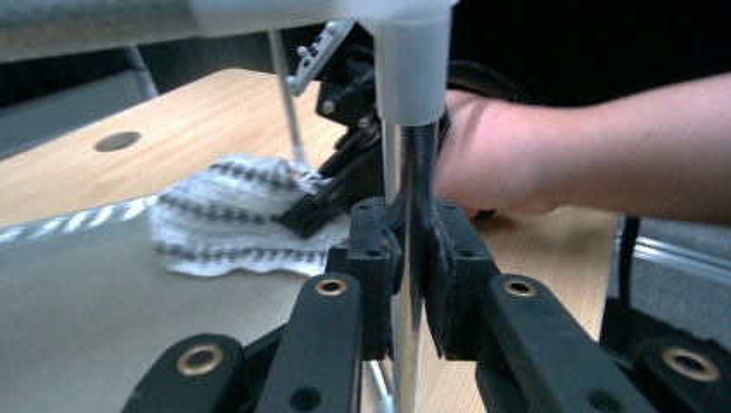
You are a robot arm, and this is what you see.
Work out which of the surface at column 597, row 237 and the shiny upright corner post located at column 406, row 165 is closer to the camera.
The shiny upright corner post located at column 406, row 165
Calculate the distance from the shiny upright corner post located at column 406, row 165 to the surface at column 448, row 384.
Around 0.152 m
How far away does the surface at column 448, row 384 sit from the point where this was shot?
Around 0.191 m
